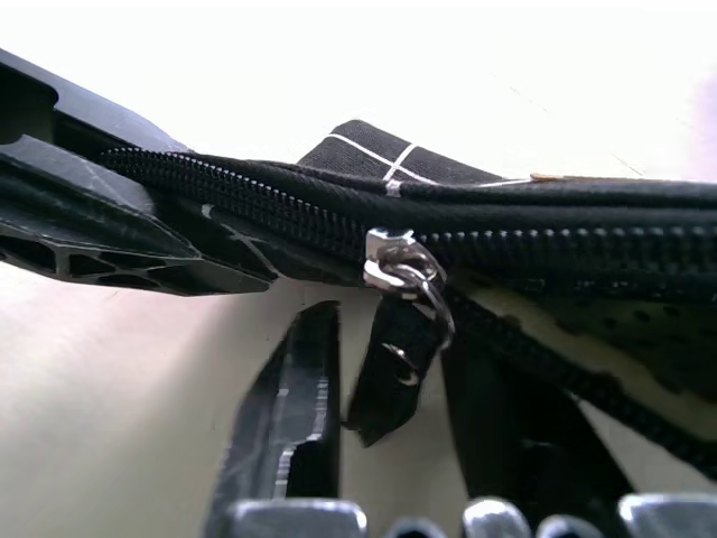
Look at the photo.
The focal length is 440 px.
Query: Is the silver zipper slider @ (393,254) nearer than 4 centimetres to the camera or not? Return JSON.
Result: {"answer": false}
